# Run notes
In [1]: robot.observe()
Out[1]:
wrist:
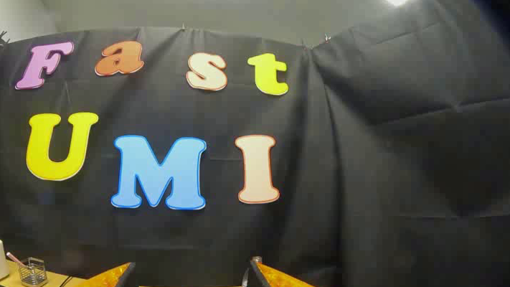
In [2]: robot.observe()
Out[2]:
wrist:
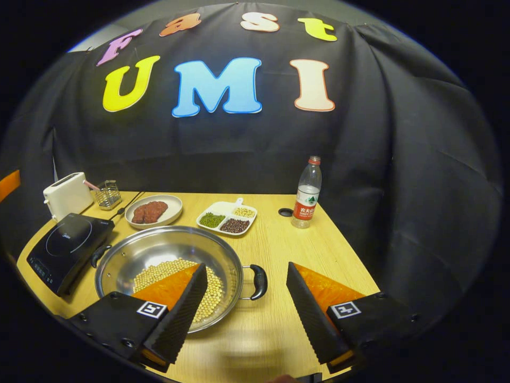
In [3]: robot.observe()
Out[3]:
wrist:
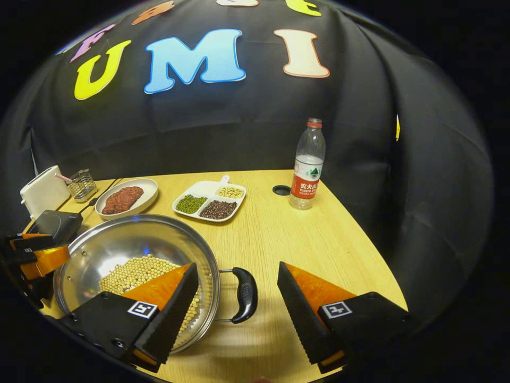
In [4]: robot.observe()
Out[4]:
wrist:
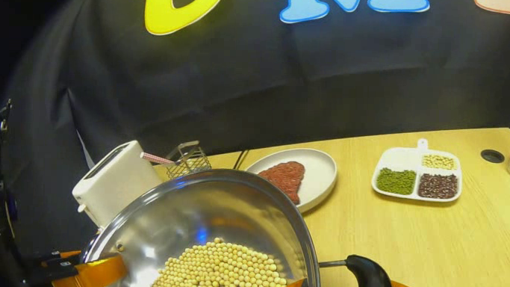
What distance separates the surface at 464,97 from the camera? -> 17.3 in
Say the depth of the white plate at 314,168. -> 19.5 in
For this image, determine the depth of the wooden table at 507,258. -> 5.4 in
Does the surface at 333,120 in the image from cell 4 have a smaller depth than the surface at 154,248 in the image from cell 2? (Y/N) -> N
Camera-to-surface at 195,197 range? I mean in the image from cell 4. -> 10.1 in
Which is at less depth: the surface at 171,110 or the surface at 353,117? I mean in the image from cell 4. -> the surface at 353,117
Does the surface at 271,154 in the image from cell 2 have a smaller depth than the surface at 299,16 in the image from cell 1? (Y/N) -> Y
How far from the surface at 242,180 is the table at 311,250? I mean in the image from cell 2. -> 17.2 in
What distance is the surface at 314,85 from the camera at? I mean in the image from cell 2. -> 21.7 in
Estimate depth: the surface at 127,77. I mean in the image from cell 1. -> 34.9 in
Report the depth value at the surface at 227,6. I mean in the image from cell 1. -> 80.3 in
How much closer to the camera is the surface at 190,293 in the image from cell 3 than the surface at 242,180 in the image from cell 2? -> 24.2 in
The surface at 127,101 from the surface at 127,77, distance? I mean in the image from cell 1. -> 5.7 in
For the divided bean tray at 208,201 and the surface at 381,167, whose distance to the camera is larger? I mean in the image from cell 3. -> the surface at 381,167
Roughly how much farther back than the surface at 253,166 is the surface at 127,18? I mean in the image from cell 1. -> 35.5 in
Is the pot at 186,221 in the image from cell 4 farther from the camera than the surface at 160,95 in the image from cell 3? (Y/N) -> N
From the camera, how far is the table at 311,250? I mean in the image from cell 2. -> 15.7 in
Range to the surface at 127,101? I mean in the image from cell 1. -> 33.6 in
